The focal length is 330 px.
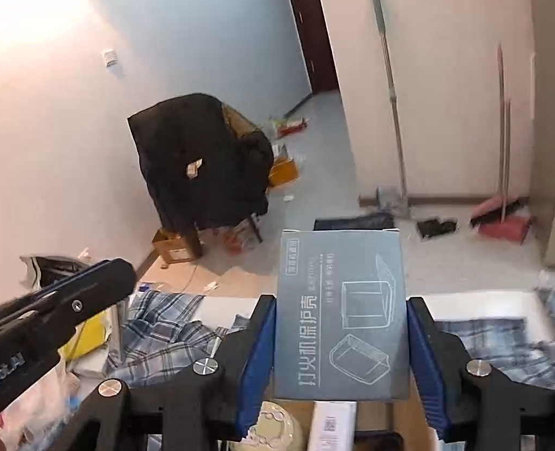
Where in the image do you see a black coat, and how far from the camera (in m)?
(199,172), 1.449 m

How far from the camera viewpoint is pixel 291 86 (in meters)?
3.740

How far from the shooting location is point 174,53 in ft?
6.941

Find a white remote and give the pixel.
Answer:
(331, 447)

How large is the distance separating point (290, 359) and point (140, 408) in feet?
0.178

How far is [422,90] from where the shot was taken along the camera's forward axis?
4.288 ft

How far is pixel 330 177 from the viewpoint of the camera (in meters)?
2.254

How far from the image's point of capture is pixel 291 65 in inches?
146.04

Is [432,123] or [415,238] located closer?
[432,123]

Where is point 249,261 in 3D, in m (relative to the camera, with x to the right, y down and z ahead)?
(-0.153, 0.193, 1.766)

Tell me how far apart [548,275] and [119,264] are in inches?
58.76

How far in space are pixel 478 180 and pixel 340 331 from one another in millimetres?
1661

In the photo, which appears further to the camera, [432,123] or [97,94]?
[97,94]

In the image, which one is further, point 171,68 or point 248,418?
point 171,68

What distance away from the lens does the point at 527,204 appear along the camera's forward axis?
133.4cm

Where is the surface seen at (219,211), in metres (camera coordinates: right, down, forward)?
(-0.273, -0.066, 1.542)

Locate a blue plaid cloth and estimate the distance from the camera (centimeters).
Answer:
(501, 344), 28.5 centimeters

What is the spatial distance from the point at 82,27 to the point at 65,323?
6.773 ft

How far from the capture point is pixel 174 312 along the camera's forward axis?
50.7 centimetres

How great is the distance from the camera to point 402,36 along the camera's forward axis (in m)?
1.203

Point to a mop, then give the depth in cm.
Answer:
[391, 86], 134.4 cm

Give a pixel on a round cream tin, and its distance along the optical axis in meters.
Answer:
(269,440), 0.259 meters
